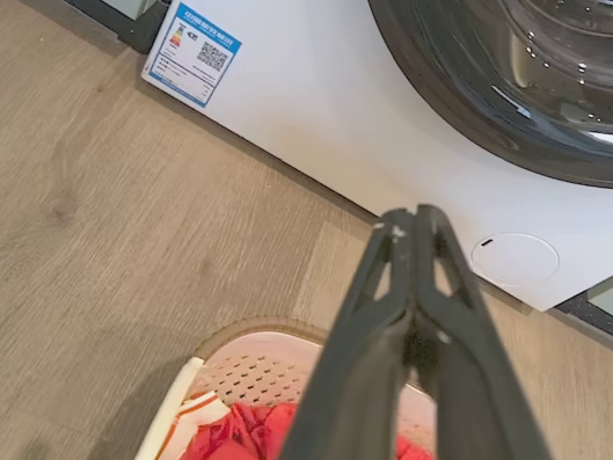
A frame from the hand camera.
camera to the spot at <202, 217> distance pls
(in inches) About 24.9in
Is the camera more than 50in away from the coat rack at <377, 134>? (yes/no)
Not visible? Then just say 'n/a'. n/a
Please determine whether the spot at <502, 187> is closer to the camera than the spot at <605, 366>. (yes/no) Yes
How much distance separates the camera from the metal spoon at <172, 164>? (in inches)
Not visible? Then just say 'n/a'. n/a
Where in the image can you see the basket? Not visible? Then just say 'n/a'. <256, 372>
